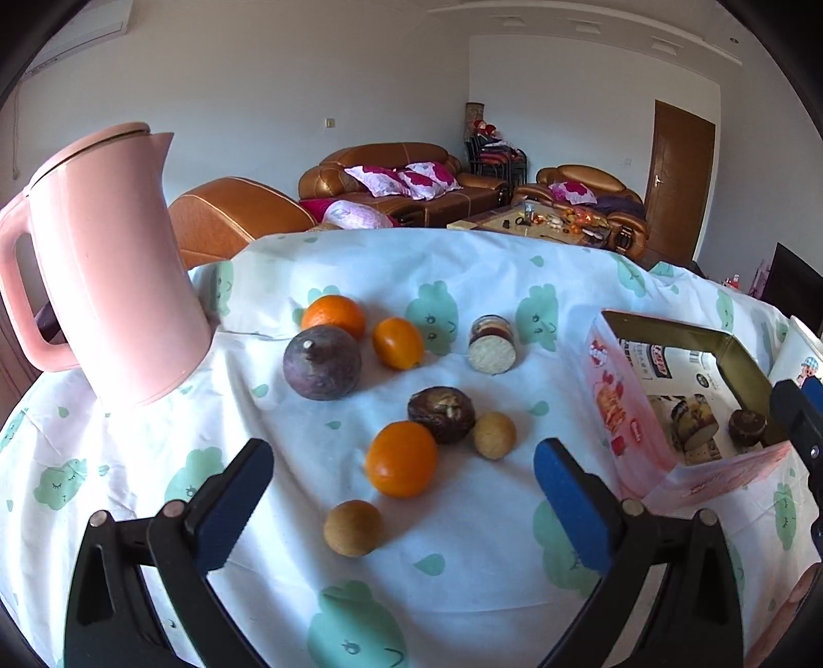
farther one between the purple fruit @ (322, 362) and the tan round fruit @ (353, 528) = The purple fruit
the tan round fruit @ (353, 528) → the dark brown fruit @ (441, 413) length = 3 inches
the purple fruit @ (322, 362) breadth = 2 inches
